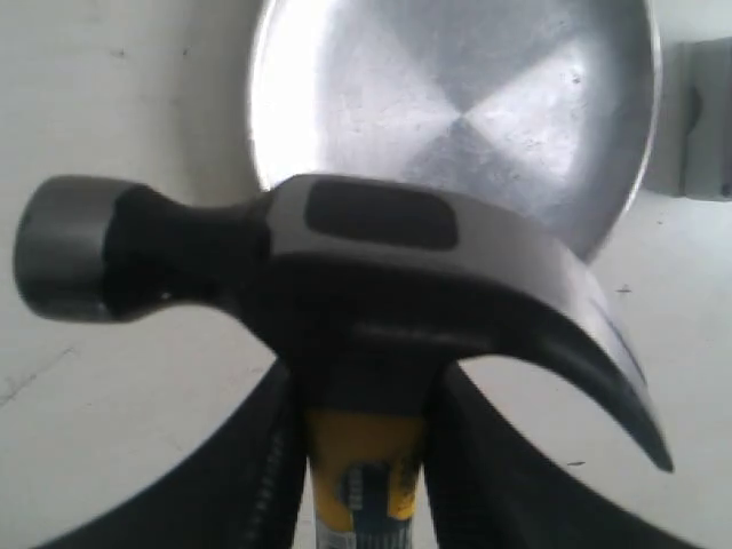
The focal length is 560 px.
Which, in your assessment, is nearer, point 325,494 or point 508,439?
point 508,439

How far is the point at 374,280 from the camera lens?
7.0 cm

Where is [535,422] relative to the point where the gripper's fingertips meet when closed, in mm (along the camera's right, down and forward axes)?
(94, 65, 196)

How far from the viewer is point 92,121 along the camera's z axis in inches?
8.12

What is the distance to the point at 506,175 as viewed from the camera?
10.68 inches

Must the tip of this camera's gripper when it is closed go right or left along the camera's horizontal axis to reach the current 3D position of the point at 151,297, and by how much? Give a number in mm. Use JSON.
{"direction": "left", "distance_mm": 32}

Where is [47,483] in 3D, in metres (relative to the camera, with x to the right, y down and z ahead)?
(-0.126, 0.093, 0.227)

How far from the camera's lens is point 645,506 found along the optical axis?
365 millimetres

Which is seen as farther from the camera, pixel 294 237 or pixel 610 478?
pixel 610 478

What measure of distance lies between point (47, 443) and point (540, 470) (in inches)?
8.43

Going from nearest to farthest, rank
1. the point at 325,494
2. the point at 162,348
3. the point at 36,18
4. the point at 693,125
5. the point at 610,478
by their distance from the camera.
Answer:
the point at 325,494 → the point at 36,18 → the point at 162,348 → the point at 693,125 → the point at 610,478

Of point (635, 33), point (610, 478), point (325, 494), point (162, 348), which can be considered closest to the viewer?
point (325, 494)

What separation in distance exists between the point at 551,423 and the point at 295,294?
0.949 ft

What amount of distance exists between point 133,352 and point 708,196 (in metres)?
0.29

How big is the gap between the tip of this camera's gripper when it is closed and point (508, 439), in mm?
40

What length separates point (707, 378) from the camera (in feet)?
1.18

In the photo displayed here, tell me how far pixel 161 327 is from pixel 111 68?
10.1 cm

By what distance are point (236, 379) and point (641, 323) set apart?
0.23 meters

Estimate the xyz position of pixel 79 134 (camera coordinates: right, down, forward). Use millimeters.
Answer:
(-103, -41, 206)

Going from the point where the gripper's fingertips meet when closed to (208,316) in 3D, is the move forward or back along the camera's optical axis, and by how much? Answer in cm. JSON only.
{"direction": "forward", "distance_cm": 11.7}

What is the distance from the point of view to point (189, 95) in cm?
21.6

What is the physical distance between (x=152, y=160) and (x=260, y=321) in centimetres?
16.2

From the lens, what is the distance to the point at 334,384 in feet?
0.28

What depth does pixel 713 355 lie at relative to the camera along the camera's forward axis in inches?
14.10

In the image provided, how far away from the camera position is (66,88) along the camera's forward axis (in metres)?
0.20

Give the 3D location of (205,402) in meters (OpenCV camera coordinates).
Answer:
(-0.068, 0.066, 0.244)
